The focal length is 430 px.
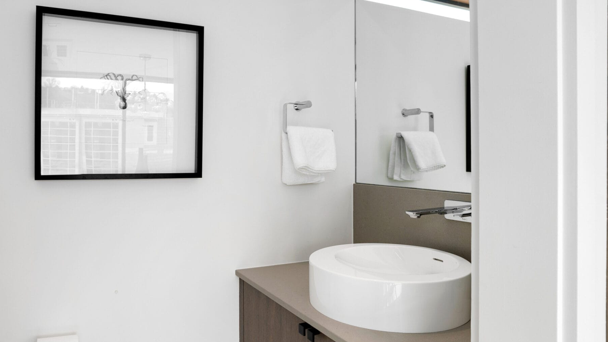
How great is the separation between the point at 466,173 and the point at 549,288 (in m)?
0.94

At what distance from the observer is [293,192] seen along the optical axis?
165cm

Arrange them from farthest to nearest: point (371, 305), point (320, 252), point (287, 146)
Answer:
point (287, 146)
point (320, 252)
point (371, 305)

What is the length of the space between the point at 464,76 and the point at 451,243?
54cm

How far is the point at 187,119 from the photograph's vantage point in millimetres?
1409

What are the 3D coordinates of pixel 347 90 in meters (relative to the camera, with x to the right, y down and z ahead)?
(0.17, -0.33, 1.77)

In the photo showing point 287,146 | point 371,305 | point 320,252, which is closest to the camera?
point 371,305

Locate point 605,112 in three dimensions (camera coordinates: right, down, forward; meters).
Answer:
(0.35, -0.07, 0.55)

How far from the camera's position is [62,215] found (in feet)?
4.06

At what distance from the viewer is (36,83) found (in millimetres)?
1169

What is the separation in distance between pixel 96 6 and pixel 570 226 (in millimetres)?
1338

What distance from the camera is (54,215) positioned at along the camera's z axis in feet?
4.02

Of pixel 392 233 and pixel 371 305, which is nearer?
pixel 371 305

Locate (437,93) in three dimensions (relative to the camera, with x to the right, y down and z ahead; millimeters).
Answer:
(447, -264, 1501)

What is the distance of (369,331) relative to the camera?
1051 millimetres

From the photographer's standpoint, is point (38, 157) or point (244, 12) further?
point (244, 12)

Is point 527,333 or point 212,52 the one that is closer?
point 527,333

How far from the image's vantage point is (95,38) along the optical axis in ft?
4.12

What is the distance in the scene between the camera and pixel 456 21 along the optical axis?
142cm

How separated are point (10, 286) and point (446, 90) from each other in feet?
4.91

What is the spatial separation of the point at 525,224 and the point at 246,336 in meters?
1.19

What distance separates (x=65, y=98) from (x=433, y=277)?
3.75 ft

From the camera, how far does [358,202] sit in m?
1.77
